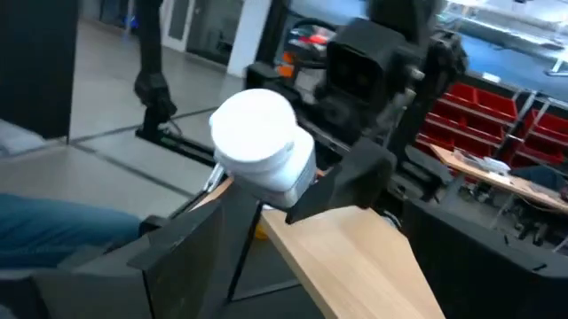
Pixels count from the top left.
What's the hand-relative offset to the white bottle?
Left 1.9 centimetres, up 1.4 centimetres, forward 2.2 centimetres
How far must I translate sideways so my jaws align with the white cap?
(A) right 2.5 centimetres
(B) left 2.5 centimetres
B
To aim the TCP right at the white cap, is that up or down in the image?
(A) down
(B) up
B
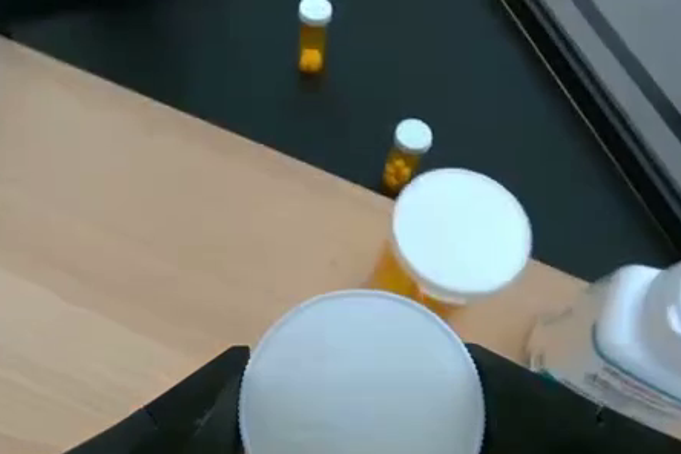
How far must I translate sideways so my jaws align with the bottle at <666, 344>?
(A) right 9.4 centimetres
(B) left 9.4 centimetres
A
